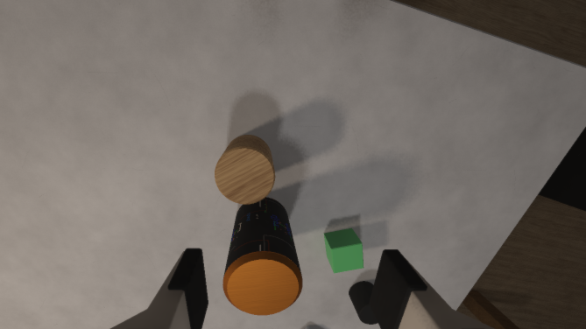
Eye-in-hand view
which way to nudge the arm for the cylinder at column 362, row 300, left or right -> Right.
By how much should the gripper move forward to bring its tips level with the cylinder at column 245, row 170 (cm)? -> 13.4 centimetres.
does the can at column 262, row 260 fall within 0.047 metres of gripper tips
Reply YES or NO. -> NO.
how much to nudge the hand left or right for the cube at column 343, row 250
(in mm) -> 82 millimetres right.
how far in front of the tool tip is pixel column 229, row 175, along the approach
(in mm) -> 134 millimetres.
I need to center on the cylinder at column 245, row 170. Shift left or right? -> Left.
